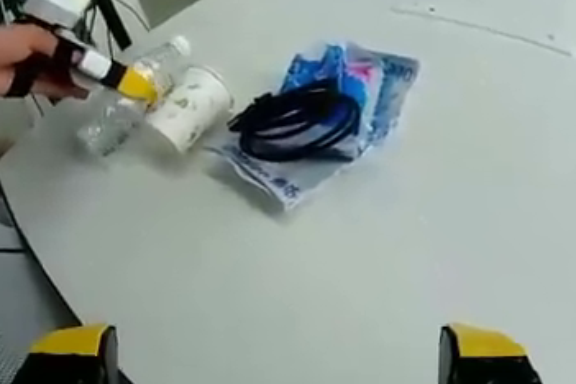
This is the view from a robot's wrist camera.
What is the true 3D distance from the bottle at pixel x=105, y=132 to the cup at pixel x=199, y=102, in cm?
14.4 centimetres or so.
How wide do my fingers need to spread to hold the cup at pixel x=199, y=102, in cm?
Probably around 5.4 centimetres.
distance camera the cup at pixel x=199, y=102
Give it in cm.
Looks like 32.5 centimetres.
